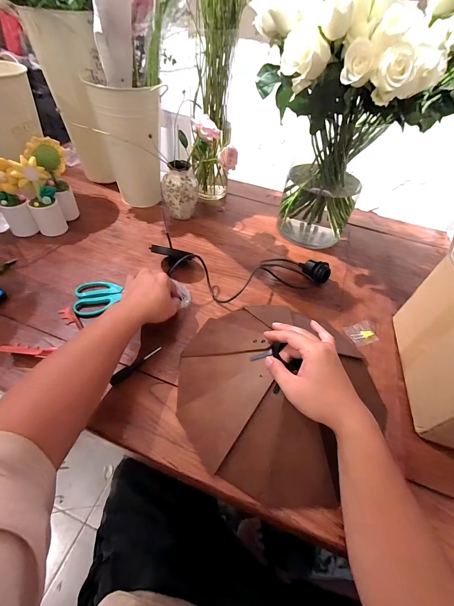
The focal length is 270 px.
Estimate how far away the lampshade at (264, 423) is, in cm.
43.1
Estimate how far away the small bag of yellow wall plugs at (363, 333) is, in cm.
54.8
